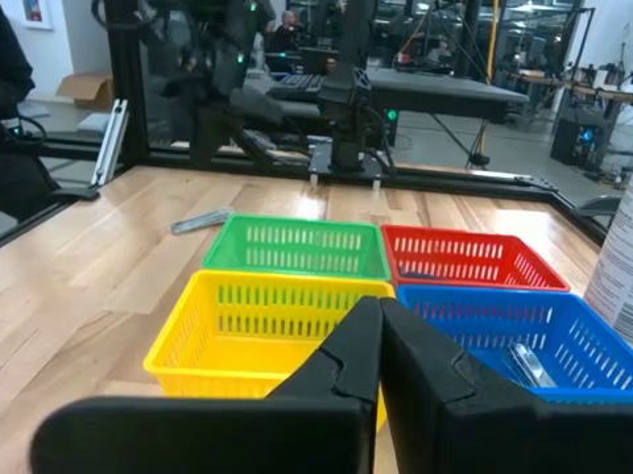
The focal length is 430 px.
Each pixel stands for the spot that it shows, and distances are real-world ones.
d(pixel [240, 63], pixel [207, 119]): 7.2 centimetres
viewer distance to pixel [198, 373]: 23.9 centimetres
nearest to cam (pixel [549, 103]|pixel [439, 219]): pixel [439, 219]
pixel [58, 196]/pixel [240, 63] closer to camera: pixel [240, 63]
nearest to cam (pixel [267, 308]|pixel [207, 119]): pixel [267, 308]
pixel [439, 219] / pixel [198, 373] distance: 47.0 centimetres
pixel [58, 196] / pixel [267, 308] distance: 41.4 centimetres
